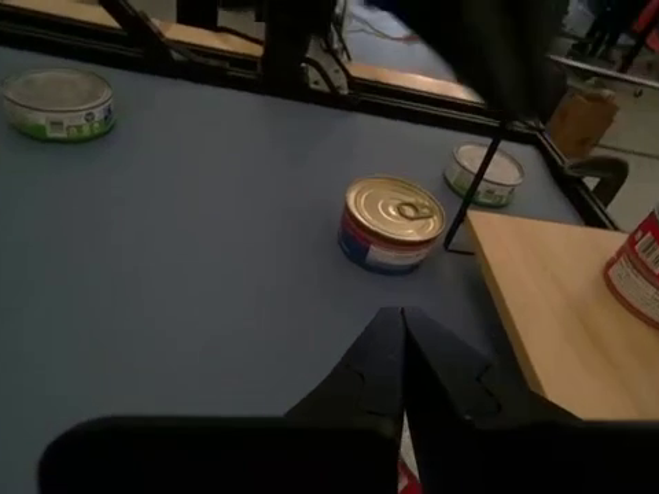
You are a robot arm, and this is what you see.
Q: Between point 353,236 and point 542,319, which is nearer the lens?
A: Point 542,319.
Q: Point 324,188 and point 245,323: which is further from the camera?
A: Point 324,188.
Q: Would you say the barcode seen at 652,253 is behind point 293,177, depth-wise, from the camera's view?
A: No.
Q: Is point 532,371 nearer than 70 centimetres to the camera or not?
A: Yes.
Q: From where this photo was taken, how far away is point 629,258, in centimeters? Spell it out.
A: Thirty-two centimetres.
